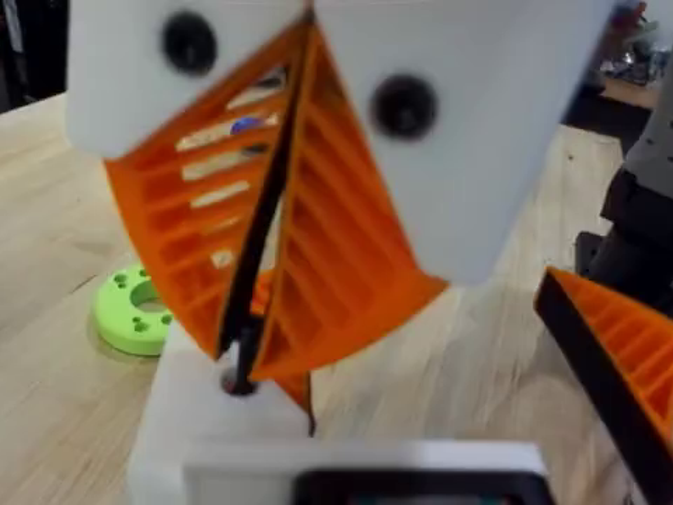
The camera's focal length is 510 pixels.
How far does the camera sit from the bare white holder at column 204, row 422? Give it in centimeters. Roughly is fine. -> 12 cm
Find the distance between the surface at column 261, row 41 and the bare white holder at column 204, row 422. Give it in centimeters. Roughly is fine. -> 8 cm
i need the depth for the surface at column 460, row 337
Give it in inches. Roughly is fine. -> 17 in
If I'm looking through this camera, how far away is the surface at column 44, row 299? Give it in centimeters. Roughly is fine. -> 38 cm
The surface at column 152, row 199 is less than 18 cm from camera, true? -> yes
